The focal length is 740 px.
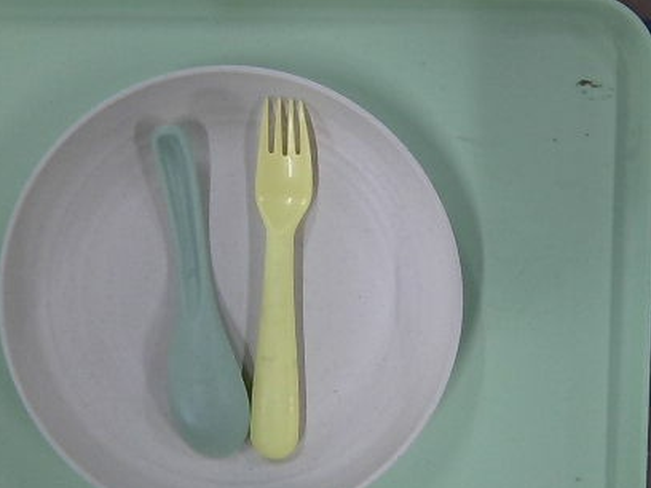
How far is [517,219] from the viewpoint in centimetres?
34.0

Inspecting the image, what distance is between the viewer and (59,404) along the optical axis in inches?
13.11

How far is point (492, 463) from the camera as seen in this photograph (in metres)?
0.341

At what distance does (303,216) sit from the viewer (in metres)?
0.338

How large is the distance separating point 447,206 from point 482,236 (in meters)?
0.021

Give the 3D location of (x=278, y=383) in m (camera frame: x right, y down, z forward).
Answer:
(-0.021, 0.063, 0.333)

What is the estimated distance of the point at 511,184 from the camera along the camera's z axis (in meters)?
0.340

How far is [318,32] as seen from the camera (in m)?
0.340

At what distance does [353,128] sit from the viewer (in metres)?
0.323

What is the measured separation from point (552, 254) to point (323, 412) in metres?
0.129

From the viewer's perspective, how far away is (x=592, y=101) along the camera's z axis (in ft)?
1.110

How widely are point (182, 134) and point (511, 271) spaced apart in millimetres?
160

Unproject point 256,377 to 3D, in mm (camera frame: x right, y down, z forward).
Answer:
(-32, 61, 335)

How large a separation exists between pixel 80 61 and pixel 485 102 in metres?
0.184

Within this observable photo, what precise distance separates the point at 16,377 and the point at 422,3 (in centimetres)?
24.2

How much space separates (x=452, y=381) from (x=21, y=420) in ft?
0.659

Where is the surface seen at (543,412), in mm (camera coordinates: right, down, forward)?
(102, 79, 340)

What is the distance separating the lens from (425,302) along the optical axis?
0.335 metres
